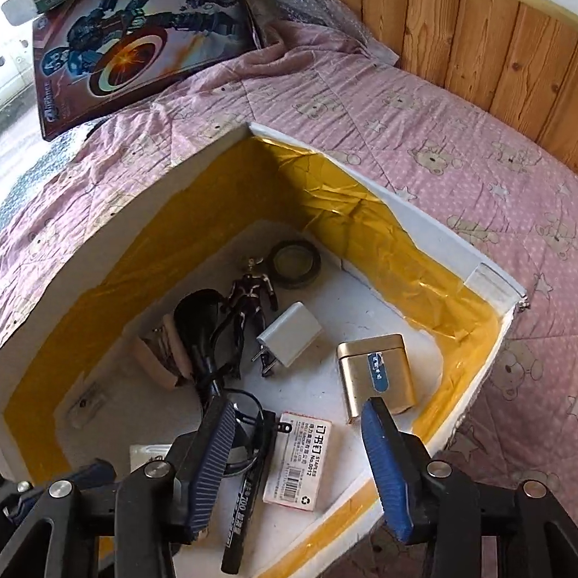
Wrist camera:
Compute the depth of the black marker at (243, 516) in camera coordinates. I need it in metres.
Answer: Around 0.210 m.
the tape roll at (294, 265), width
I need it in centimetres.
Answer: Somewhere near 5.1 cm.
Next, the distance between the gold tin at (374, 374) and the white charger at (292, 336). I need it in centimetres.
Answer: Approximately 7.2 cm.
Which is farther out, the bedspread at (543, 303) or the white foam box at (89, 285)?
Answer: The bedspread is deeper.
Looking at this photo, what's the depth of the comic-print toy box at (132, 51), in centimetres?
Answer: Around 39.7 cm.
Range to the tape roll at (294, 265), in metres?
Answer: The depth is 0.296 m.
